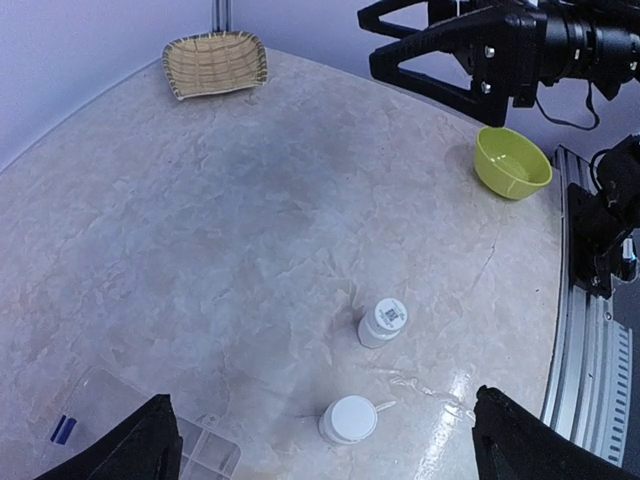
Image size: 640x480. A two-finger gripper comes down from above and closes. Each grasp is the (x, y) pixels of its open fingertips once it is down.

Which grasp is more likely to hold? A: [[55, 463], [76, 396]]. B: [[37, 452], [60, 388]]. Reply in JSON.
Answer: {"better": "A", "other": "misses"}

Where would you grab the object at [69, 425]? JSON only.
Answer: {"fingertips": [[53, 425], [81, 436]]}

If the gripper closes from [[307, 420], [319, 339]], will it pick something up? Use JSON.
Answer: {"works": false, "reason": "slips"}

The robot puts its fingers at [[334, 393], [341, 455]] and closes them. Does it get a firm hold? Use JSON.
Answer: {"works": true}

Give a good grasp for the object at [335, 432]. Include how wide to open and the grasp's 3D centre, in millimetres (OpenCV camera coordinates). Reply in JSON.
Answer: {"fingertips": [[324, 393], [364, 452]], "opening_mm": 51, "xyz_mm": [16, 125, 220]}

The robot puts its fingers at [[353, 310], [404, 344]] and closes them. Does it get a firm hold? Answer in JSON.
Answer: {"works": true}

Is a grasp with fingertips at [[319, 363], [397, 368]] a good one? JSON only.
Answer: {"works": false, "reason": "misses"}

